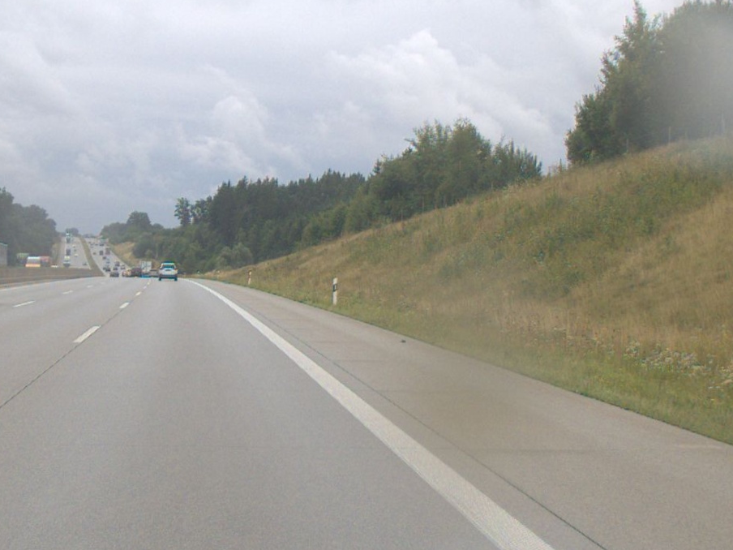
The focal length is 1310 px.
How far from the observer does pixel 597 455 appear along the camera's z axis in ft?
35.6

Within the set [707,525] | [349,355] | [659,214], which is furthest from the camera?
[659,214]

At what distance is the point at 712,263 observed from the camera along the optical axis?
31.0 meters

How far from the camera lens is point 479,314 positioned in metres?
38.9

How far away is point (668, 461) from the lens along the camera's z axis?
10627 mm

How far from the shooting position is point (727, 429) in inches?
490

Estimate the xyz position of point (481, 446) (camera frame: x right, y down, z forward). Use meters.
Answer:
(0.96, 1.39, 11.30)

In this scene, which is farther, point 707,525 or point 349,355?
point 349,355

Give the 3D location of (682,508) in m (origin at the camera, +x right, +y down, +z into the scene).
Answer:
(2.00, 1.42, 8.66)

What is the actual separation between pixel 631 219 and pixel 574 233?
11.7 feet

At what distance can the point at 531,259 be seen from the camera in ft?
151

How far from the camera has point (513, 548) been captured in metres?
7.22

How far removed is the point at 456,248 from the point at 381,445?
53.0 metres

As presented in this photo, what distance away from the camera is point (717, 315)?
2539 centimetres

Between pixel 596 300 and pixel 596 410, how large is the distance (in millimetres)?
18494

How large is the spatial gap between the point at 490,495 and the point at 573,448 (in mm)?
2535

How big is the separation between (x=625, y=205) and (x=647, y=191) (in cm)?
123

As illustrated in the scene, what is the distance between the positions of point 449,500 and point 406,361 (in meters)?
12.1

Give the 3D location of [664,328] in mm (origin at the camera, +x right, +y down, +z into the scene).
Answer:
(5791, 1002, 26476)

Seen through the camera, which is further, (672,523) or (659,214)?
(659,214)

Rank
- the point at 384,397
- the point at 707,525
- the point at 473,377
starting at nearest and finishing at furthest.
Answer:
the point at 707,525
the point at 384,397
the point at 473,377

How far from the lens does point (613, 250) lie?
40.0m

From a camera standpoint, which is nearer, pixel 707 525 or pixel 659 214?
pixel 707 525
